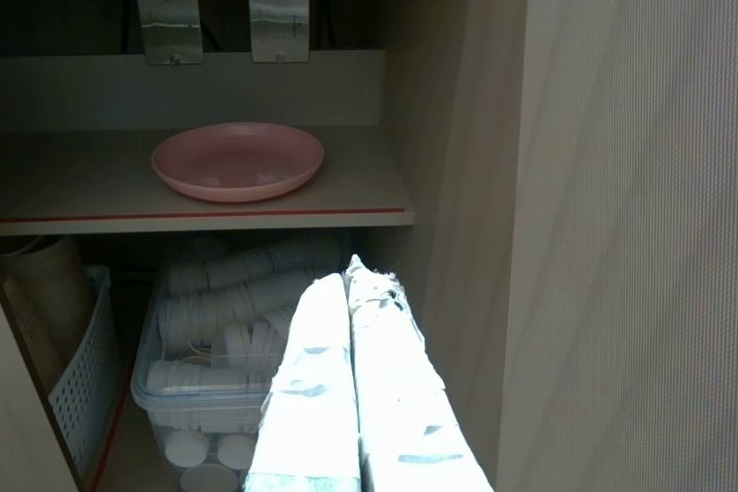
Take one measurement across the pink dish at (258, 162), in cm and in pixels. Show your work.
Real size ≈ 19.4 cm
Edges: (151, 162), (321, 162)
Size in the image = 321 - 151 = 170 px
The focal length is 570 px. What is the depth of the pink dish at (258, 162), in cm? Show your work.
Depth = focal length * real size / size in the image = 570 * 19.4 / 170 = 65.0 cm
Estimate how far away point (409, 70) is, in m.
0.591
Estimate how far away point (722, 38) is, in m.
0.199
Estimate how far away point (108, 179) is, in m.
0.672
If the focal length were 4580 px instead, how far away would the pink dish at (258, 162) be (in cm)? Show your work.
Depth = focal length * real size / size in the image = 4580 * 19.4 / 170 = 522.7 cm
